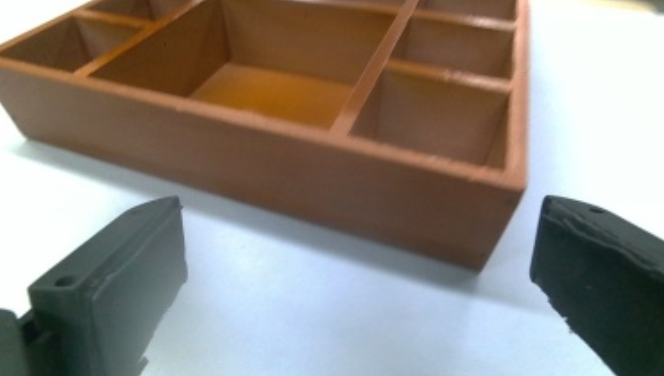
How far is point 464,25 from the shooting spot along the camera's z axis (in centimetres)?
21.3

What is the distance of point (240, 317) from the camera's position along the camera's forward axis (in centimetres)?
14.9

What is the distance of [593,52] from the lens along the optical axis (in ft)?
0.959

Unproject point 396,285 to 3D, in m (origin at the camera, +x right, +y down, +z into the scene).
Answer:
(0.026, 0.040, 0.159)

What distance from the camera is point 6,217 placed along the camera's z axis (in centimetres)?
18.3

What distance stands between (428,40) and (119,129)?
17.3 cm

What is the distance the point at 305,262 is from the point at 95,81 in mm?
123

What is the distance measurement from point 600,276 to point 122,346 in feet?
0.292

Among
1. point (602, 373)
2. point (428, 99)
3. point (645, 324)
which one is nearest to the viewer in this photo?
point (645, 324)

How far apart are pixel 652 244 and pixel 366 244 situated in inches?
4.36

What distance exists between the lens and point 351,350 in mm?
141

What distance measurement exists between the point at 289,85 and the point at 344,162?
0.133 m

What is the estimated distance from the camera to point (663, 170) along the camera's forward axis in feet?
0.671

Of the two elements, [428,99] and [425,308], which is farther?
[428,99]

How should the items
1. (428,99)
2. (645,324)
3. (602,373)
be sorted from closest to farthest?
(645,324)
(602,373)
(428,99)

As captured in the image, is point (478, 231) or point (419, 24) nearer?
point (478, 231)

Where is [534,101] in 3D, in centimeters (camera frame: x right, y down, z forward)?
(12.9, -5.5, 24.9)

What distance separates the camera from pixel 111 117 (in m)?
0.177

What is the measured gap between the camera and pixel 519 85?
0.167 meters

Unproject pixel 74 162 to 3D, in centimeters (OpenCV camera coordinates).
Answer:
(-14.2, -1.4, 21.0)

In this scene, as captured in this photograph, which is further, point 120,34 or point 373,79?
point 120,34

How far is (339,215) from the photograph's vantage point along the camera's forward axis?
0.167 metres

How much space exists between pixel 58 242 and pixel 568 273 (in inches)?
7.74
